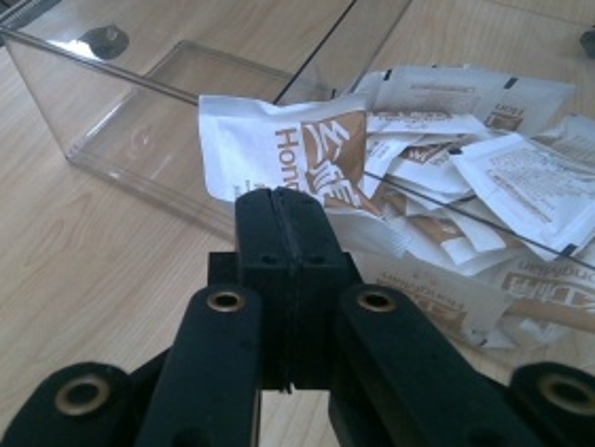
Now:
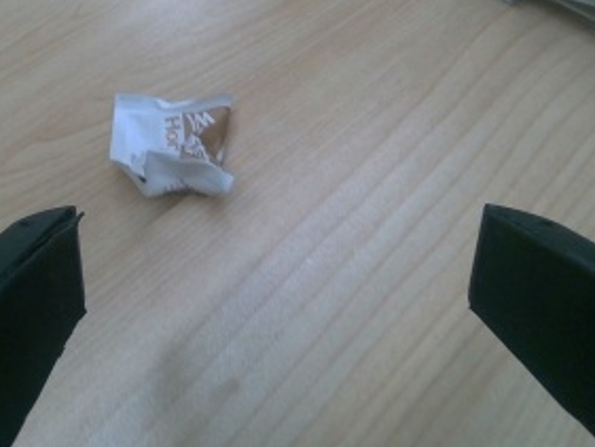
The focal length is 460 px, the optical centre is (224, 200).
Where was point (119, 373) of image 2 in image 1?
out of view
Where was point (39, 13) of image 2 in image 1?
out of view
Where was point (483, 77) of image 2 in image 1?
hidden
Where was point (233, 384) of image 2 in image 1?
out of view
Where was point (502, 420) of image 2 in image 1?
out of view
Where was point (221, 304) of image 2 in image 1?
out of view
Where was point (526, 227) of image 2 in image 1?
on the gripper
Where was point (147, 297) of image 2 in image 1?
out of view
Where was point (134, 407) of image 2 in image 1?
out of view
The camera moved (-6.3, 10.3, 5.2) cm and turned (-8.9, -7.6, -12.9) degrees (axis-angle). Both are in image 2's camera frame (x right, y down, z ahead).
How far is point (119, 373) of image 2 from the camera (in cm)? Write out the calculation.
Same point in image 1: out of view, so can't triangulate
Estimated depth ≈ 14.4 cm
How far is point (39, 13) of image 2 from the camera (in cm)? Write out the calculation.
Same point in image 1: out of view, so can't triangulate
Estimated depth ≈ 22.6 cm
